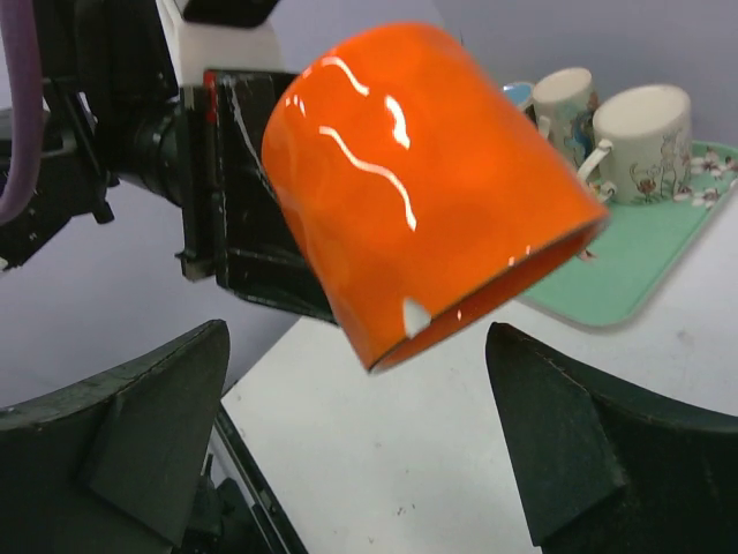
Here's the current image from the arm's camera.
For the fingers to line up with the orange cup, the hand should shift 1.8 centimetres to the right.
